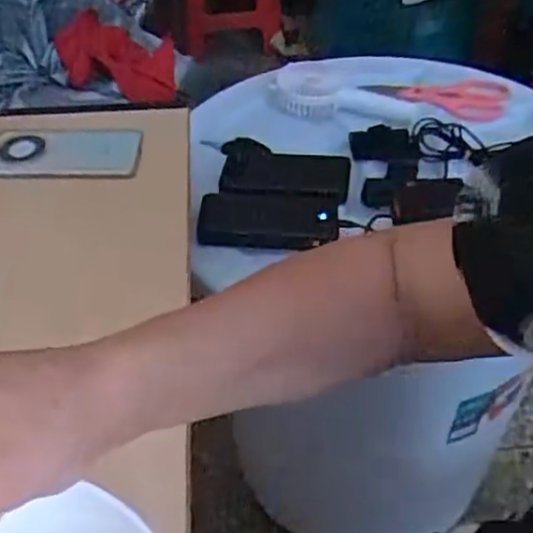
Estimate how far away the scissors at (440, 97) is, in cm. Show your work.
Edge pixels: (359, 89), (509, 89)
Physical size parallel to the image plane ≈ 21.4 cm
Apparent size = 509 − 359 = 150 px
Focal length ≈ 680 px
Depth = focal length × physical size ÷ apparent size = 680 × 21.4 ÷ 150 = 97.0 cm
